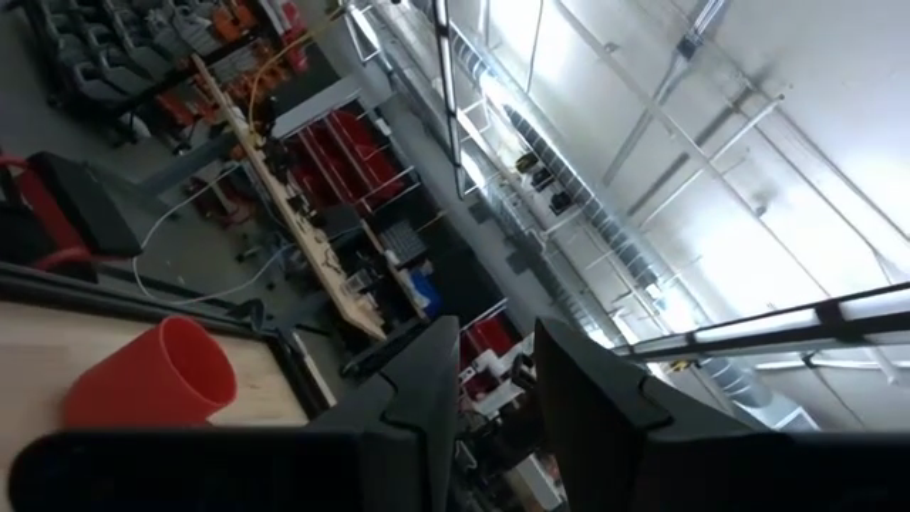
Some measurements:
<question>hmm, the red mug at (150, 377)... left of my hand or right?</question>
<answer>left</answer>
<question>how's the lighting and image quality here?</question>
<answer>Bright ceiling, darker below, slightly soft</answer>
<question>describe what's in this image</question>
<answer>A tilted wrist-camera view of a workshop-like room, with dark gripper fingers in front, a red cup on a light wood surface, cluttered workbenches behind and ductwork along a white ceiling.</answer>
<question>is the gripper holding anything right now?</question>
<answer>No, there's nothing visible between the fingers.</answer>
